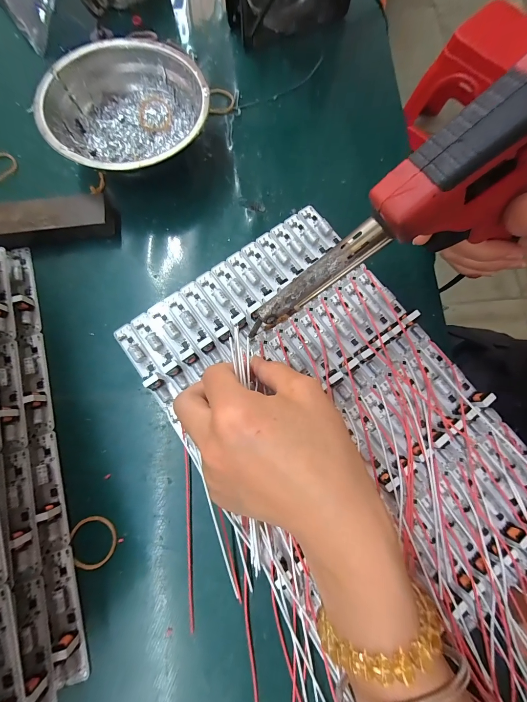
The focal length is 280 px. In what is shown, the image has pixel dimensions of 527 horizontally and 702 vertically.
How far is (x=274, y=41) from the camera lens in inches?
10.96

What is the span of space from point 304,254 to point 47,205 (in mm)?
206

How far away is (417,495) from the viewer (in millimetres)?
192

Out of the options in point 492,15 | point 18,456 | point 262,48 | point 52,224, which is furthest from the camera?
point 492,15

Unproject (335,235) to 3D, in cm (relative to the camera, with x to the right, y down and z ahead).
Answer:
(6.0, -9.7, 23.3)

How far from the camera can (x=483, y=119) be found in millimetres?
112

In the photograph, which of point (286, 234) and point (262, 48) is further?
point (262, 48)

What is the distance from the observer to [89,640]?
175mm

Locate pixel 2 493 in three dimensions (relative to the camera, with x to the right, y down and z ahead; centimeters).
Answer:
(-15.6, 8.5, 16.5)

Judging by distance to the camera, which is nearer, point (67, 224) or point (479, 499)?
point (479, 499)

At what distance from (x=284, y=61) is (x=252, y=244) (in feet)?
0.68

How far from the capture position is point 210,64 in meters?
0.28

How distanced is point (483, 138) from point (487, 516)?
21.8 cm

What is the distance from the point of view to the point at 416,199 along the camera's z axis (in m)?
0.13

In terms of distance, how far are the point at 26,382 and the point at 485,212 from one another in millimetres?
315

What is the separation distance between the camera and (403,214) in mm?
131

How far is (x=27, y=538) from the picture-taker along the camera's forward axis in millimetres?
166

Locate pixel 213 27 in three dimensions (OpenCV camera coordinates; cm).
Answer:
(-5.1, -33.2, 28.4)

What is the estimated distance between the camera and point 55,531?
180 millimetres

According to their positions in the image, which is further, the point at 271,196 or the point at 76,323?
the point at 271,196

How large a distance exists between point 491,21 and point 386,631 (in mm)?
1478

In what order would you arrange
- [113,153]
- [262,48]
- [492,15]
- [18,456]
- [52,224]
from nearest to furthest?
[18,456] → [52,224] → [113,153] → [262,48] → [492,15]

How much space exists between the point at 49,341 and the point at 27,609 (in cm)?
16.9
